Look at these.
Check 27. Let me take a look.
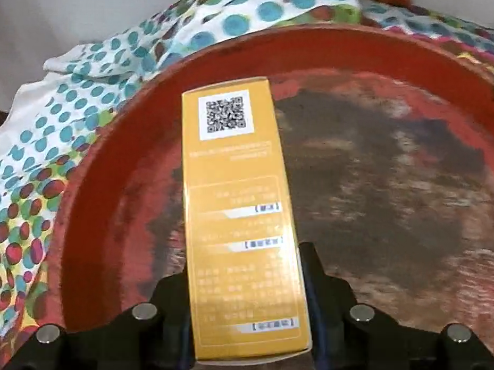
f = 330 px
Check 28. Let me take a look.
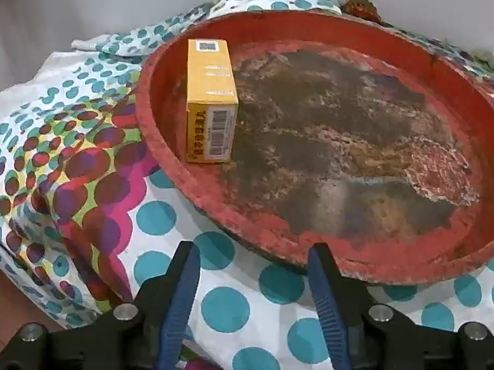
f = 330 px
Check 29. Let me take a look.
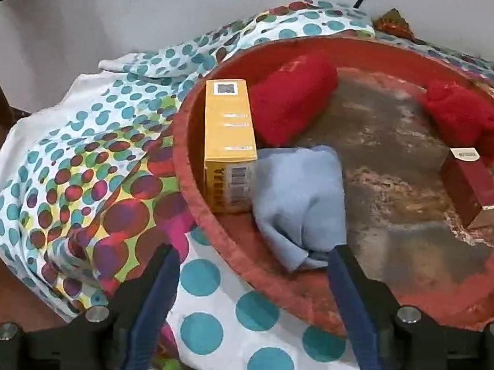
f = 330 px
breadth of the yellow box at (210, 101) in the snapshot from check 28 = 1.2 inches
